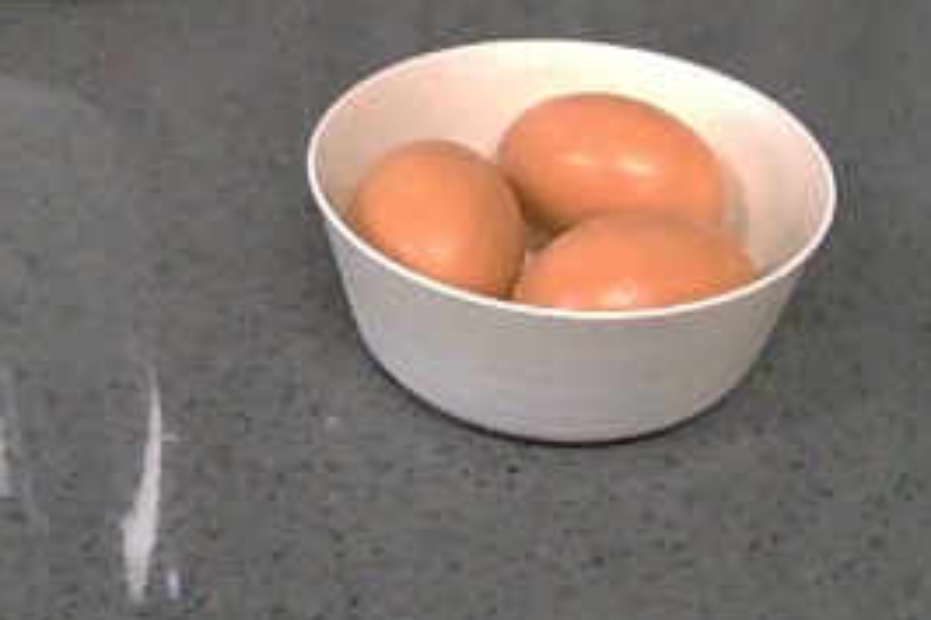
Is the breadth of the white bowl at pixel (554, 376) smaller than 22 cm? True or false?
True.
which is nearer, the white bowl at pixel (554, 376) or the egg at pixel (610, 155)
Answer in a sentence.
The white bowl at pixel (554, 376) and the egg at pixel (610, 155) differ in depth, and the closer of them is the white bowl.
